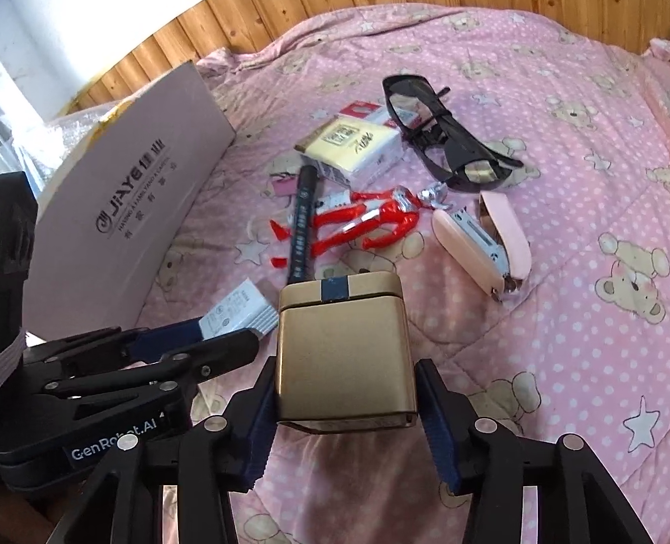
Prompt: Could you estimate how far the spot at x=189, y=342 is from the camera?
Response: 6.7 in

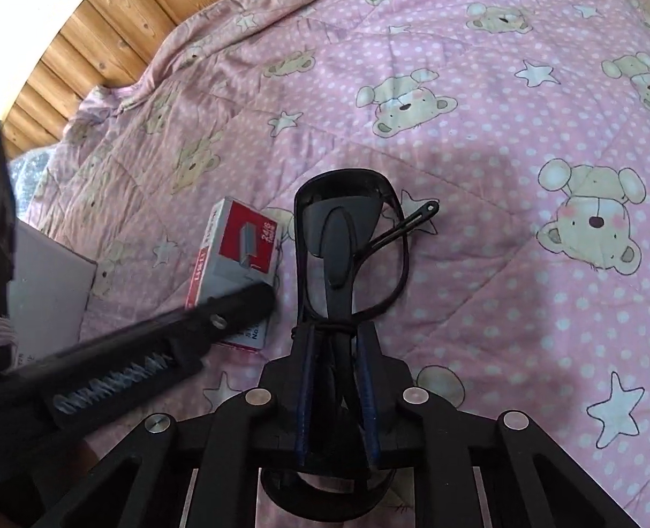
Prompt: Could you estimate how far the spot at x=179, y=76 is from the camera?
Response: 13.4 in

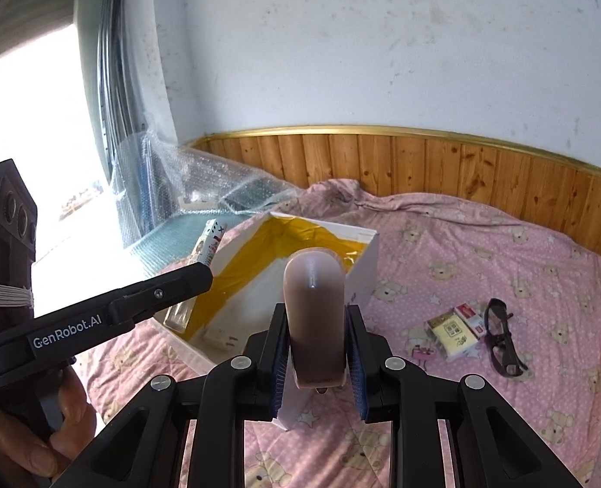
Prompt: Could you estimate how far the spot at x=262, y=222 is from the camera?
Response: 20.1 in

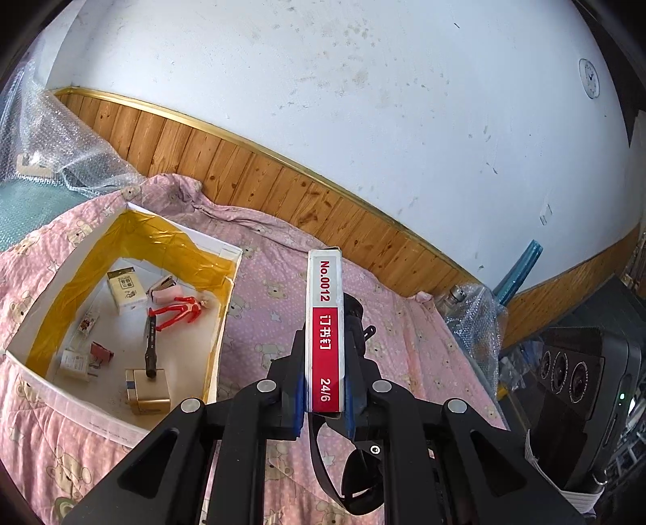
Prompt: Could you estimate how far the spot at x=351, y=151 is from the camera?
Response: 24.1 in

